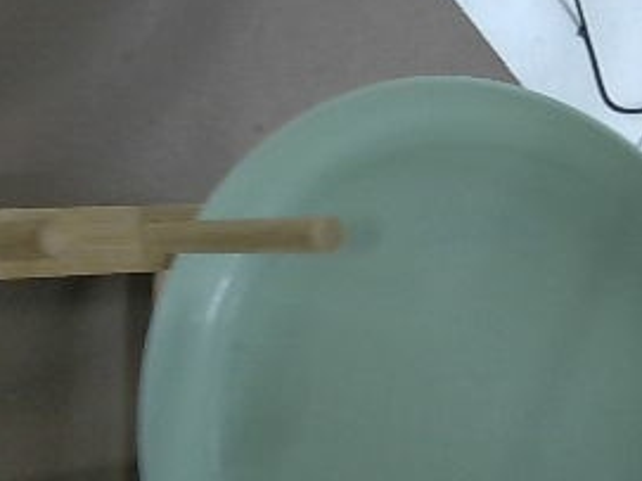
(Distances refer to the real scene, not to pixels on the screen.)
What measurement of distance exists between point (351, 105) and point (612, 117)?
48.1 cm

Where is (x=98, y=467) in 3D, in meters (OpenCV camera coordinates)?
(-0.075, 0.077, 0.398)

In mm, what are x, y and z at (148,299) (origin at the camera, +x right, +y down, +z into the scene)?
(-61, 21, 407)

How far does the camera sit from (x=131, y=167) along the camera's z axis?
0.402 metres

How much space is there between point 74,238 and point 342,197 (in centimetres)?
7.2

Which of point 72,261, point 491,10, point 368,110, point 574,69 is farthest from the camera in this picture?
point 574,69

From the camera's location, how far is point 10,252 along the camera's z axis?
0.982 feet

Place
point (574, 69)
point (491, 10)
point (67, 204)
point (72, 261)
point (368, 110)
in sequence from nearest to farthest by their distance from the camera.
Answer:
point (368, 110), point (72, 261), point (67, 204), point (491, 10), point (574, 69)

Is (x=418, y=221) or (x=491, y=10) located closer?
(x=418, y=221)

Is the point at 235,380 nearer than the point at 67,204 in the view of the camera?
Yes

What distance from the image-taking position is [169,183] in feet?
1.348

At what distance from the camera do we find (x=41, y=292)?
1.262 feet

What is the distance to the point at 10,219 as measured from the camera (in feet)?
1.008

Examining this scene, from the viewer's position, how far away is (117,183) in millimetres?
399

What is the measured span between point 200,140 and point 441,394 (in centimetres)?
16.6

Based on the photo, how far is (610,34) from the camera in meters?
0.721

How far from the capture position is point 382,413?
302mm

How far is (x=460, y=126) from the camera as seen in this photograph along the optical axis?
275mm

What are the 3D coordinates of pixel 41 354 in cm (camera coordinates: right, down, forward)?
(-9.2, 3.7, 38.5)

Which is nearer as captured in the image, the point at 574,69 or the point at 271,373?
the point at 271,373

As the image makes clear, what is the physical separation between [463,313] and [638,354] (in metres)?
0.048

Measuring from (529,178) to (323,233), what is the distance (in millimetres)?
53

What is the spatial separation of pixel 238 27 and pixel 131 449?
0.160m
